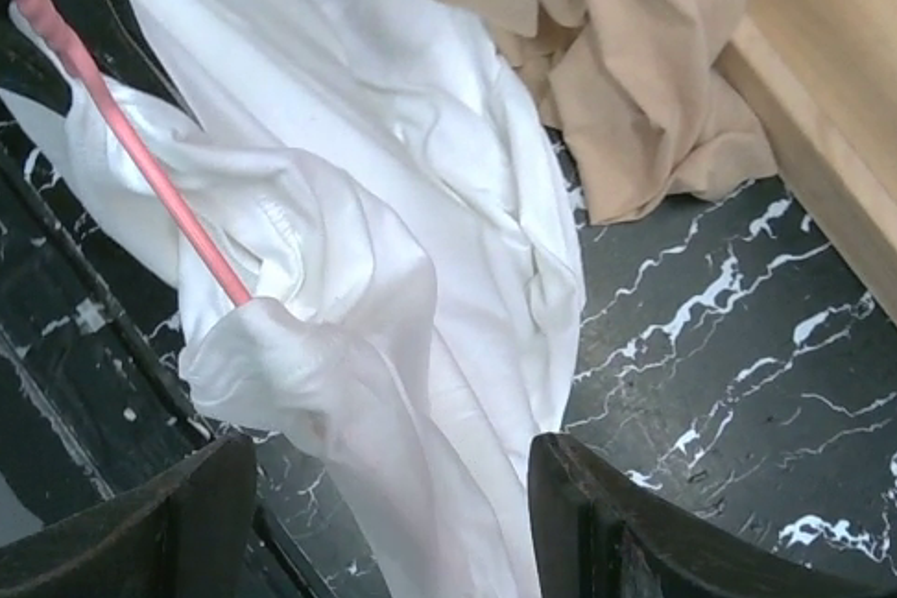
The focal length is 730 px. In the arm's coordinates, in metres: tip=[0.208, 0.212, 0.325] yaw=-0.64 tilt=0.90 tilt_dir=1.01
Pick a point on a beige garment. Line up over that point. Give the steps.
Beige garment: pixel (611, 8)
Going straight down, the gripper lands at: (407, 431)
Offset right in the picture ≈ 0.086 m
Offset up in the picture ≈ 0.203 m
Picture right, in the arm's axes = (cos(yaw), sin(yaw)) = (cos(-0.64), sin(-0.64)) = (0.802, -0.597)
Picture up, in the arm's axes = (-sin(yaw), cos(yaw)) = (0.597, 0.802)
Move = offset right × picture right + offset up × picture up = 0.086 × (0.802, -0.597) + 0.203 × (0.597, 0.802) = (0.190, 0.111) m
Target = tip + move = (0.208, 0.212) + (0.190, 0.111) = (0.398, 0.323) m
Distance to move = √(0.190² + 0.111²) = 0.220 m
Lined up before the move (within 0.02 m)? 0.220 ≥ 0.02, so no
